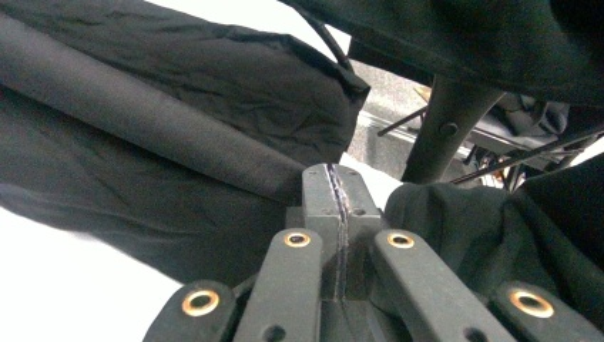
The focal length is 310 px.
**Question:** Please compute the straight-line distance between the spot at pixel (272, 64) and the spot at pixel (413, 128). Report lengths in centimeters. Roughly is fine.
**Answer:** Roughly 125 centimeters in a straight line.

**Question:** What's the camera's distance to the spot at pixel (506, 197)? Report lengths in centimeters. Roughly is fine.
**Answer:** Somewhere near 30 centimeters.

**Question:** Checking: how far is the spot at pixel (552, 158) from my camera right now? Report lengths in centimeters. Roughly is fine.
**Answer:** 83 centimeters, roughly.

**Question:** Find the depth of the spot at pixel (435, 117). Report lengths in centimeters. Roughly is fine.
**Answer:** Maybe 46 centimeters.

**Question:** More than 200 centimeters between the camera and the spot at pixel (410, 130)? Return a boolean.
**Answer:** false

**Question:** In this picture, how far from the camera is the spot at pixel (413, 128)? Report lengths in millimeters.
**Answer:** 1404 millimeters from the camera.

